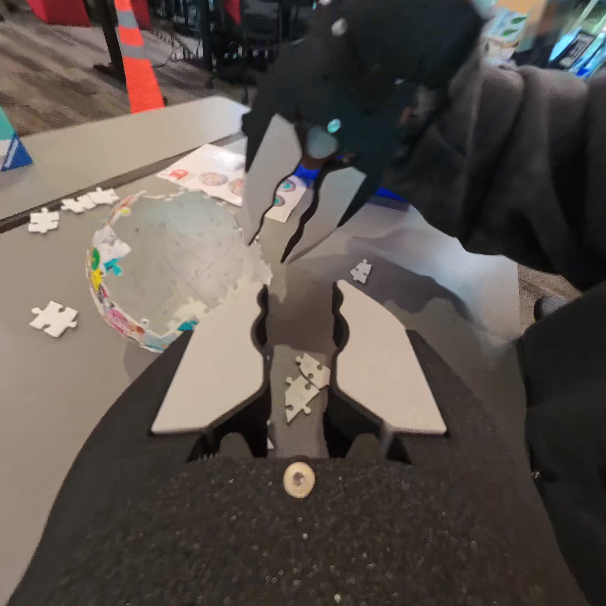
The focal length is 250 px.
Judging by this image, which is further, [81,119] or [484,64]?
[81,119]

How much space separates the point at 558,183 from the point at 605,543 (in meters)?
0.281

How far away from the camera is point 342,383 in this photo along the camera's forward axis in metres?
0.073

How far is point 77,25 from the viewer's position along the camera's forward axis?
9.092ft

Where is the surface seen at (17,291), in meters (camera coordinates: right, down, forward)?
(-0.267, -0.011, 0.237)

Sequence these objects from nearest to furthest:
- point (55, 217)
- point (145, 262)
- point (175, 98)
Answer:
point (145, 262) < point (55, 217) < point (175, 98)

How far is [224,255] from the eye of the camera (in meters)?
0.216

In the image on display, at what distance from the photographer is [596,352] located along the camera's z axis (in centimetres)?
22.6

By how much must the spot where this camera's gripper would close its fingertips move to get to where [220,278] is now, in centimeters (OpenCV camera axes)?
(-6.7, -1.1, 6.9)

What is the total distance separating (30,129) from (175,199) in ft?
7.095

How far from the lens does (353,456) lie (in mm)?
56

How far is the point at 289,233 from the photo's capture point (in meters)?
0.372

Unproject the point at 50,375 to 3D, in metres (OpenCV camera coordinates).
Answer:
(-0.201, 0.058, 0.203)

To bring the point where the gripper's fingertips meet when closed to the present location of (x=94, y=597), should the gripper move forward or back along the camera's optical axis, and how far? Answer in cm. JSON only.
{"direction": "back", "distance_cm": 10.7}

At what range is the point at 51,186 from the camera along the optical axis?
32.7cm

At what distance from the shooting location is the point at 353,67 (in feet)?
0.468

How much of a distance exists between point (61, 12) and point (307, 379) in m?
4.633

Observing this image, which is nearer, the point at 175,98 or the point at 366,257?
the point at 366,257

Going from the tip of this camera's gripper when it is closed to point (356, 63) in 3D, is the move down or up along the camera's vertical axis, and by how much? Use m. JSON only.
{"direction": "up", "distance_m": 0.124}

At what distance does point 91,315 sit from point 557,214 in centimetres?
44.3

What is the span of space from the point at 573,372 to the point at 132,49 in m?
2.101

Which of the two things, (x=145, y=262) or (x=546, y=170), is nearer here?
(x=145, y=262)

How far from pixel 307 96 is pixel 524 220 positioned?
247mm

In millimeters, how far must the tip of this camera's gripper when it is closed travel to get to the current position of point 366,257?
255

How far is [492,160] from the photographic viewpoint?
0.241 metres

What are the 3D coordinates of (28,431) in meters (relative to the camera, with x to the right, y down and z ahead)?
(-0.194, 0.091, 0.180)

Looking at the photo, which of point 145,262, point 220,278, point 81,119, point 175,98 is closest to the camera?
point 145,262
